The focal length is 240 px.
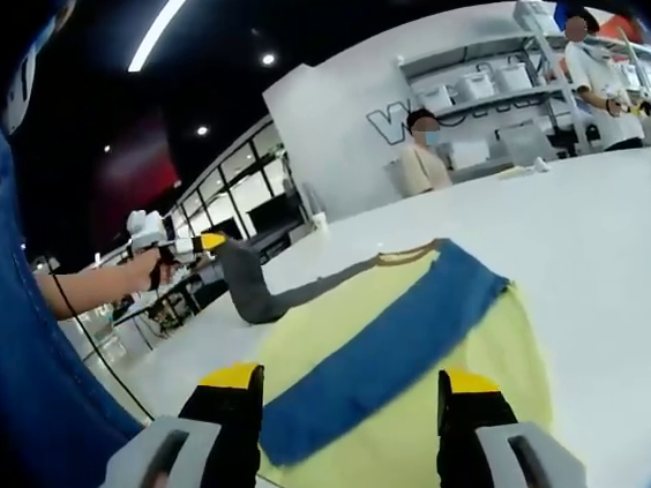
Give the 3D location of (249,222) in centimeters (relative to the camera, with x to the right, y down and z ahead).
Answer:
(-147.9, -43.8, 462.2)

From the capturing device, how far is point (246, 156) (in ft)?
13.789

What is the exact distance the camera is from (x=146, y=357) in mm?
517

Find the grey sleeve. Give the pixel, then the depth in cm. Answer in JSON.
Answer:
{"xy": [260, 290], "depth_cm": 48.9}

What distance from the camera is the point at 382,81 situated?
7.649ft

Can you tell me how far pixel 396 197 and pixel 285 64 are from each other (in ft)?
7.813

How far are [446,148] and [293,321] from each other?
2.369 metres

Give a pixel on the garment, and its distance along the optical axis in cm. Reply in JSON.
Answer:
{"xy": [416, 372], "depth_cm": 18.2}

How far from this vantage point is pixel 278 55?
8.030 ft

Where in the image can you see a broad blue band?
(384, 344)

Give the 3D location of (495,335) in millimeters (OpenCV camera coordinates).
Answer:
(154, 81, 172)

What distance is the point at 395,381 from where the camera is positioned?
0.601 feet

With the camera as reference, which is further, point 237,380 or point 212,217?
point 212,217

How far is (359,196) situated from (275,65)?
219.2 centimetres

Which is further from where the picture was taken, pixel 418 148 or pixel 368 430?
pixel 418 148

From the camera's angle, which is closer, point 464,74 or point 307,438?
point 307,438

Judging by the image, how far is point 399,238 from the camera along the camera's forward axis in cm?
58.9

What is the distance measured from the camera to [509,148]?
3.924 feet

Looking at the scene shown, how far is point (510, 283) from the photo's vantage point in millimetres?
218

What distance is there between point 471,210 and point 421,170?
954mm
